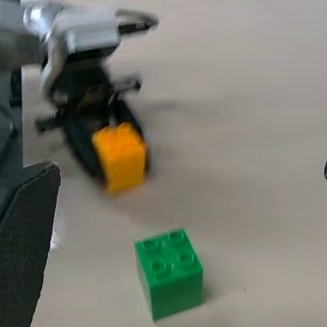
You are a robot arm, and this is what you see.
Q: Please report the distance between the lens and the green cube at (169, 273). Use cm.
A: 20.9
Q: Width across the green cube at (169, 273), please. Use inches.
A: 1.4
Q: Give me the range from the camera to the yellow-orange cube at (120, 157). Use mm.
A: 288
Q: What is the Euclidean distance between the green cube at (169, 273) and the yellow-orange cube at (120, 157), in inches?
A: 4.1
